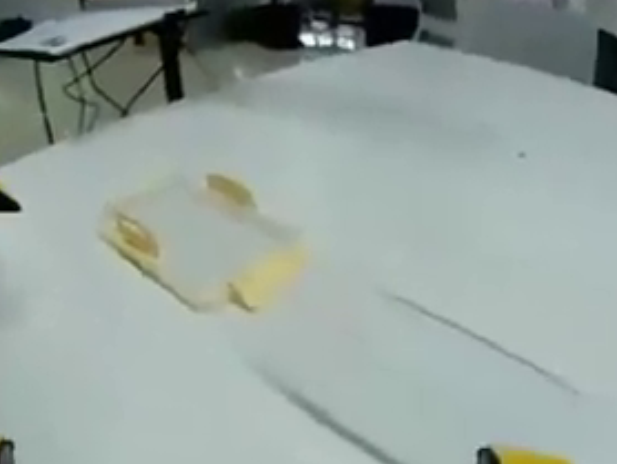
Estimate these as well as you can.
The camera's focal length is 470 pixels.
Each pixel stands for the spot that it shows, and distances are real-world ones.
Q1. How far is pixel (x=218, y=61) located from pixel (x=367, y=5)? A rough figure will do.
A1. 1.7 meters

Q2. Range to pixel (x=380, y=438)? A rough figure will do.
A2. 0.2 meters

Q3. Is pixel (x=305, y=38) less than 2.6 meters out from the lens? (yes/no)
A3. no

